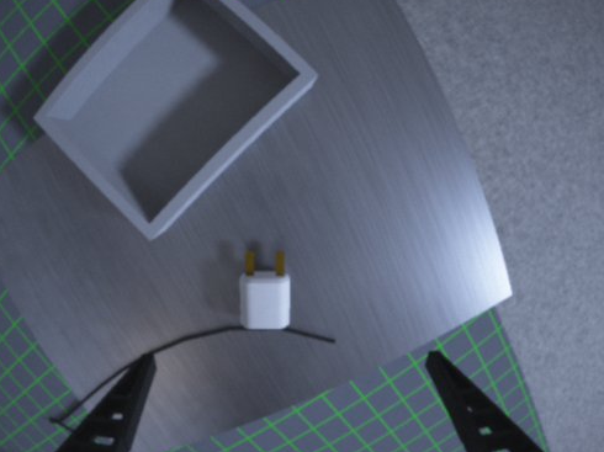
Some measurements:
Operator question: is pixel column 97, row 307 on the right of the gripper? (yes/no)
No
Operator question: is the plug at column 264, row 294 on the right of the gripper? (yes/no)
No
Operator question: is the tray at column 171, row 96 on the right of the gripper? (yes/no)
No
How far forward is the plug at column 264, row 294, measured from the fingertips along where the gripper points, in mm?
138 millimetres
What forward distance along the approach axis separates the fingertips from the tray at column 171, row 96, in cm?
19 centimetres
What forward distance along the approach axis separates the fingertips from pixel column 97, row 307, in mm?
158 millimetres
